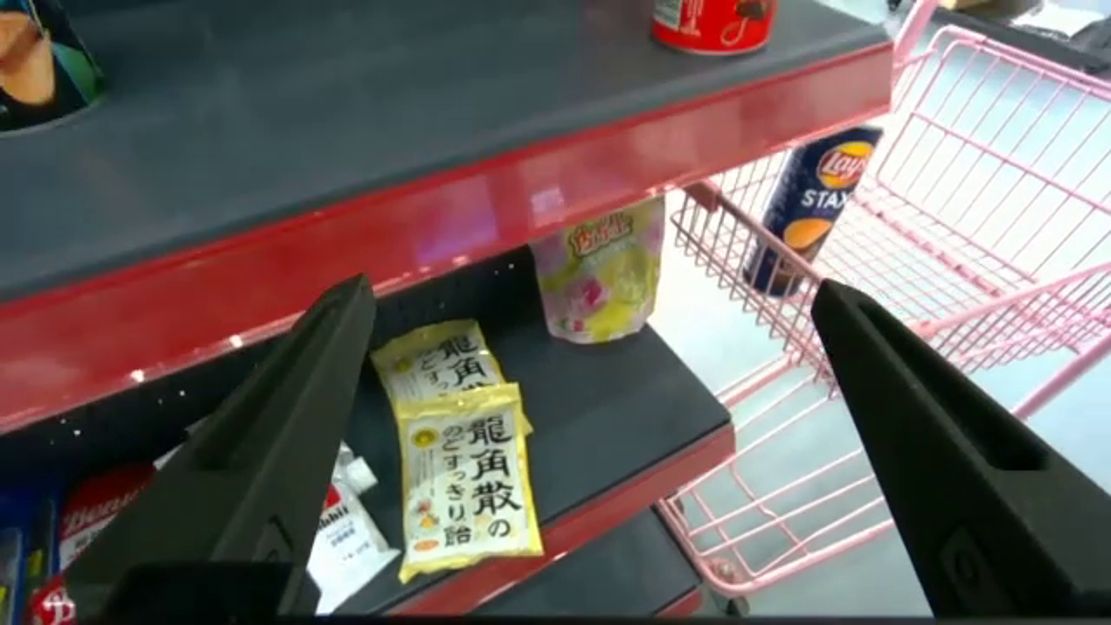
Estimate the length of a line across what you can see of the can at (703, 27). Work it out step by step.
Real size ≈ 6.1 cm
Endpoints: (653, 27), (769, 27)
Size in the image = 769 - 653 = 116 px
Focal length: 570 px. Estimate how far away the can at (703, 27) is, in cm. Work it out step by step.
Distance from the camera = focal length · real size / size in the image = 570 · 6.1 / 116 = 30.0 cm
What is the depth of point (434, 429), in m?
0.604
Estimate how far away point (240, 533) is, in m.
0.071
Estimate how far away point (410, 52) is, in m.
0.318
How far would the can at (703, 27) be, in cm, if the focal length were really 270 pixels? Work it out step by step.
Distance from the camera = focal length · real size / size in the image = 270 · 6.1 / 116 = 14.2 cm
